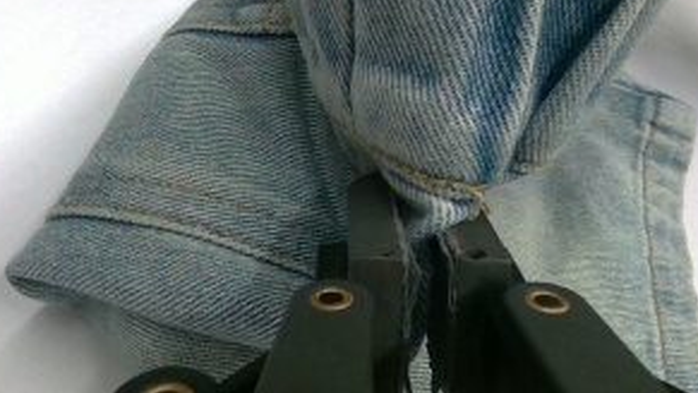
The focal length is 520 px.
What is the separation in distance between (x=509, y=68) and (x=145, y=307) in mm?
68

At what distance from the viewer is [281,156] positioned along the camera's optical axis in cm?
9.2

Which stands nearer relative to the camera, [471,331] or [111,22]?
[471,331]

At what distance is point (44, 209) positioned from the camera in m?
0.136

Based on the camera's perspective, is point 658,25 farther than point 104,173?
Yes

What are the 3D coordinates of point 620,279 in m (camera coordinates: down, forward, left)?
(0.029, 0.180, -0.095)

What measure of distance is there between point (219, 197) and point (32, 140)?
9.2 centimetres

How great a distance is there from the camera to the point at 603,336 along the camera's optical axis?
6.4 cm

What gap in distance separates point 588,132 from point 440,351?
0.561ft

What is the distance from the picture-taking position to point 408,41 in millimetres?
77

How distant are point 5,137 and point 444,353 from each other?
134 millimetres

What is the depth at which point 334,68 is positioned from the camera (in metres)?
0.089

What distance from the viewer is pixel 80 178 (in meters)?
0.090

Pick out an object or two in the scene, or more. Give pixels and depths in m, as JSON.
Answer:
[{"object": "denim shorts", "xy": [476, 39], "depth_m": 0.075}]

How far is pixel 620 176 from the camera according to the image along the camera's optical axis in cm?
21.1

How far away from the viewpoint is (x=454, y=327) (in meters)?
0.079

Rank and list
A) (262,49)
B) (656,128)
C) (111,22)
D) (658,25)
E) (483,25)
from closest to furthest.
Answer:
1. (483,25)
2. (262,49)
3. (111,22)
4. (656,128)
5. (658,25)

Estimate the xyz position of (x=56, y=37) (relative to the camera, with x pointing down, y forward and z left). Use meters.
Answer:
(-0.052, 0.170, 0.096)
